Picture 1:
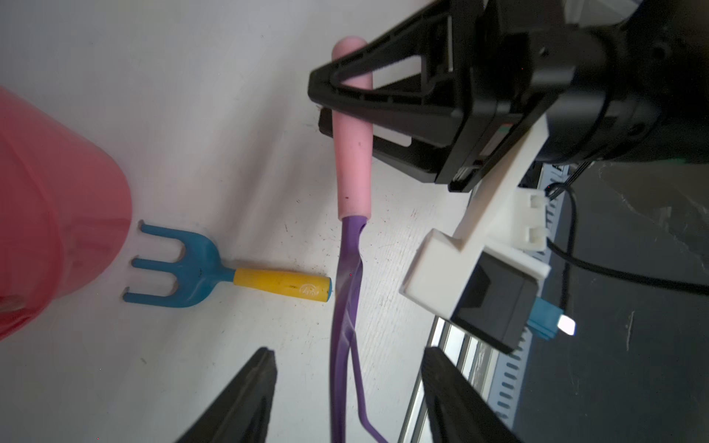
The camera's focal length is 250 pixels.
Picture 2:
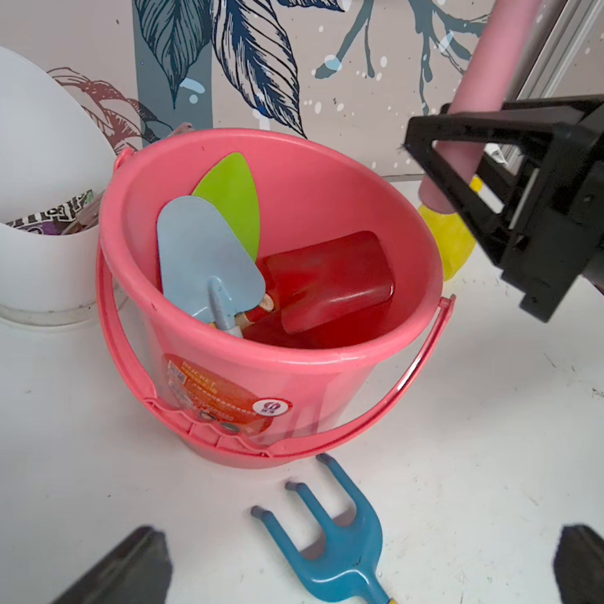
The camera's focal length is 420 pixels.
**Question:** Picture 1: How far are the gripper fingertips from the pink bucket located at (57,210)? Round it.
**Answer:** 7 inches

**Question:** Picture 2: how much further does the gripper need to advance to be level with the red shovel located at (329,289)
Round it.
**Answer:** 9 inches

